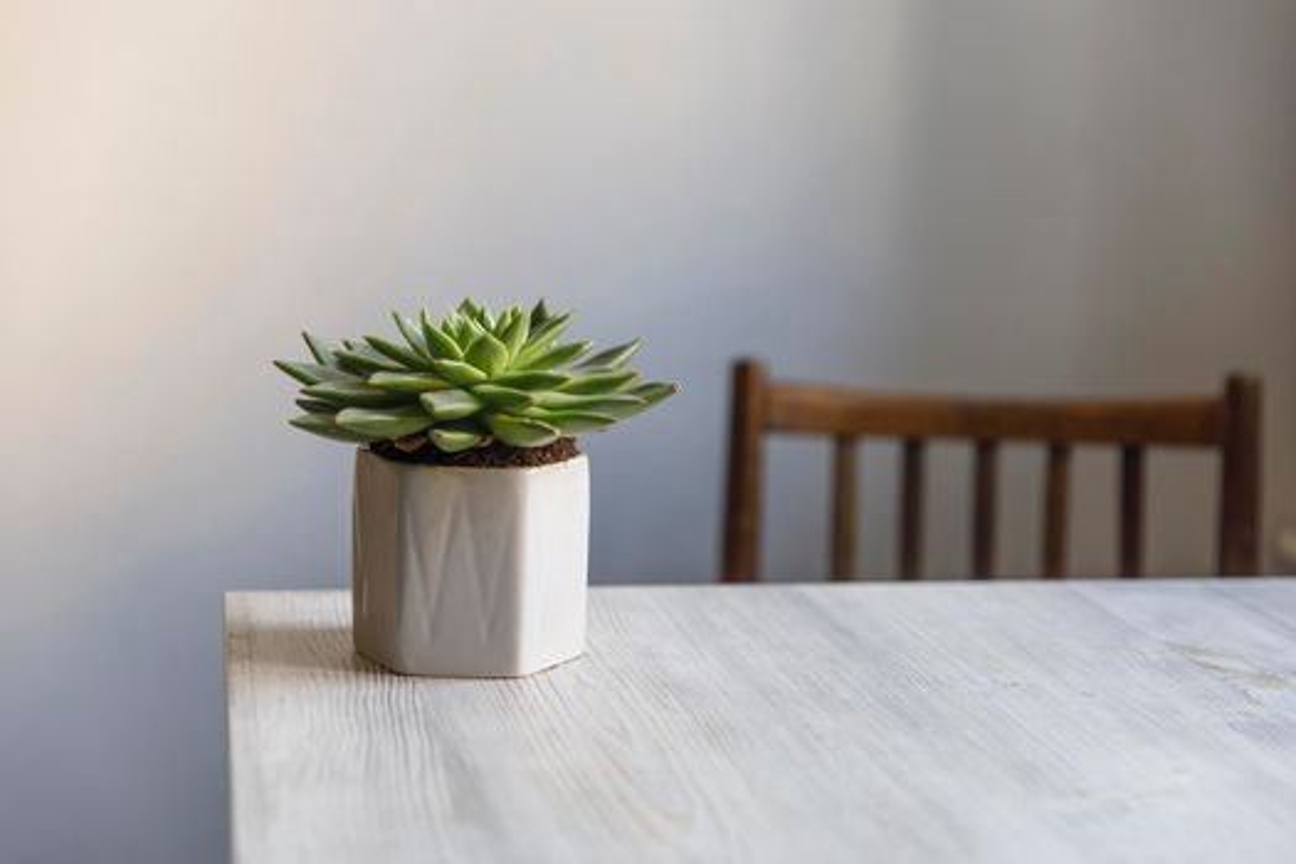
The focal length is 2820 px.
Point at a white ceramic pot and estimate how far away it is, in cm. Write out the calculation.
Location: (470, 566)
Endpoints: (354, 564), (586, 566)
Size in the image = √((586 − 354)² + (566 − 564)²) = 232 px
Physical size ≈ 8.0 cm
Distance = focal length × physical size / size in the image = 2820 × 8.0 / 232 = 97.2 cm
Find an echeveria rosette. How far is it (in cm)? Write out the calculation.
Location: (467, 383)
Endpoints: (275, 364), (670, 383)
Size in the image = √((670 − 275)² + (383 − 364)²) = 395 px
Physical size ≈ 13.6 cm
Distance = focal length × physical size / size in the image = 2820 × 13.6 / 395 = 97.1 cm
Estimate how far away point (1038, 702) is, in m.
0.968
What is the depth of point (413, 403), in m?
0.966
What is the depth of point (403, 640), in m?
0.969
